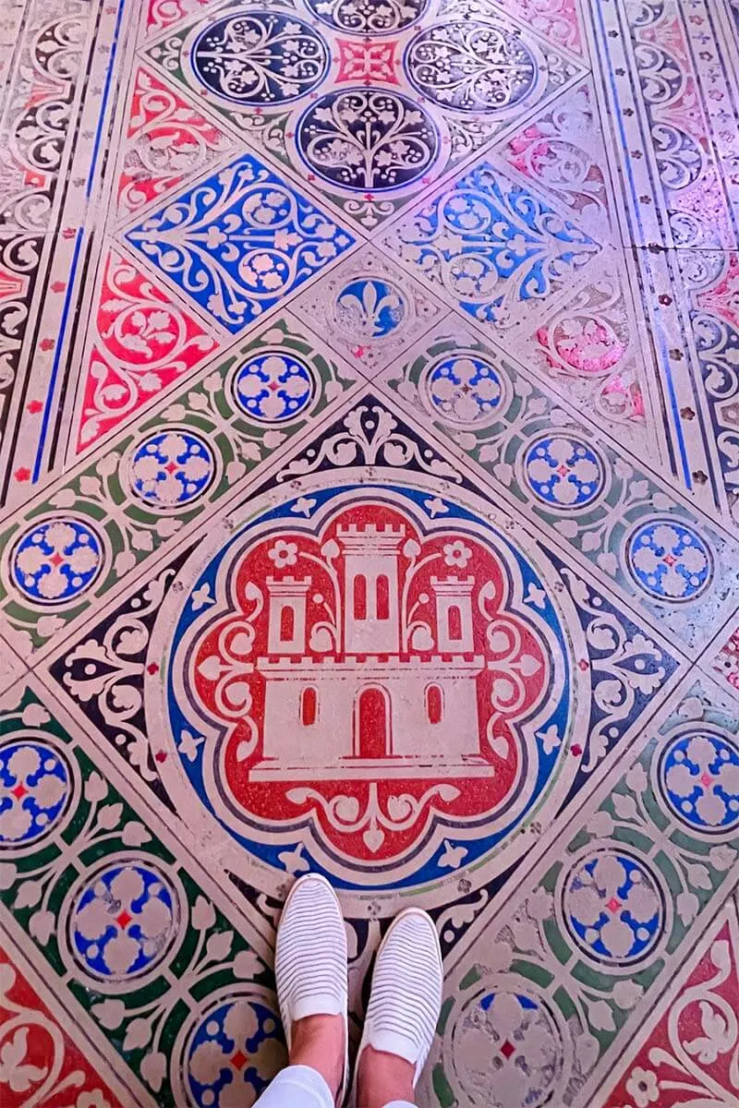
Between the white slip-on shoe at [405, 992] and the point at [239, 511], the more distant from the lens is the point at [239, 511].
Seen from the camera, the point at [247, 338] lies at a depth of 1.75 m.
Seen from the camera, the point at [681, 773] lies at a depth of 1.47 m.
The Euclidean distance from the white slip-on shoe at [405, 992] to the point at [681, 773] measures 0.43 m.
The distance between the camera and the point at [301, 558] comes out to 1.58 m.
The real-world distance between the point at [239, 511] and the point at [301, 558] is approximately 0.11 m.
